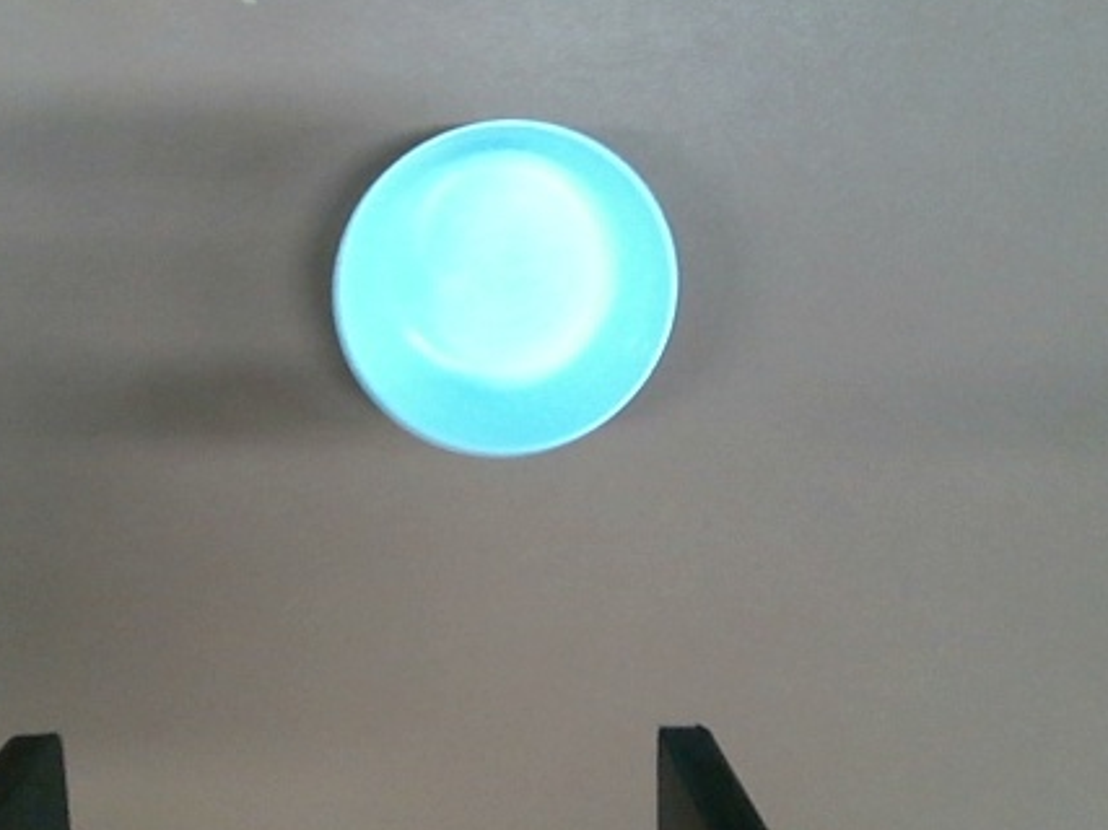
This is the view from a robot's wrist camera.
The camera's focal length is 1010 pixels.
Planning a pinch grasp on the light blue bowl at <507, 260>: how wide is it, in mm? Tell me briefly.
Maybe 123 millimetres.
